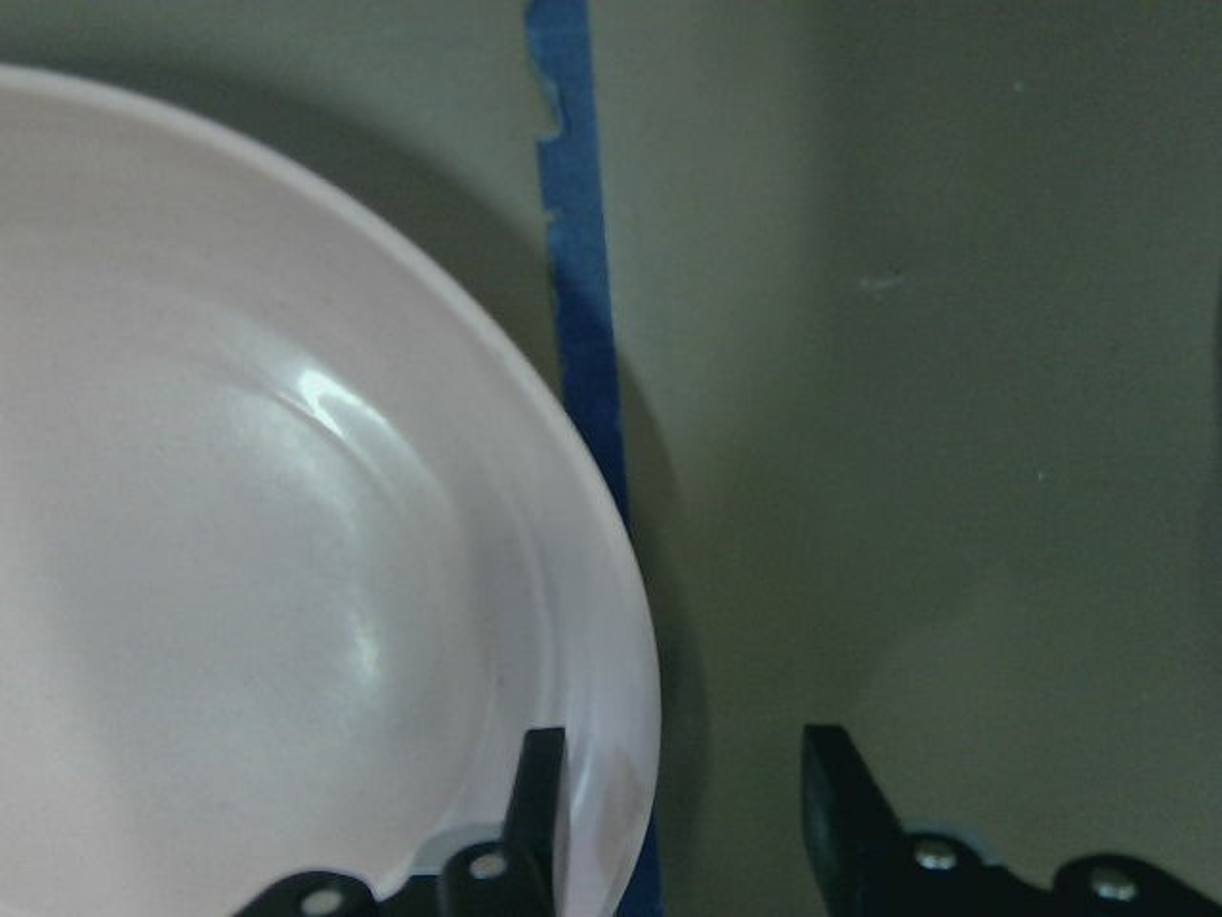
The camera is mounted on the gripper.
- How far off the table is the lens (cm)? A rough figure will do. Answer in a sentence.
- The camera is 15cm above the table.
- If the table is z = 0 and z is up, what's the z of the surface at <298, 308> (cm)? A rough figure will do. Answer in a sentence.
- Measured up from the table, the surface at <298, 308> is at 0cm.
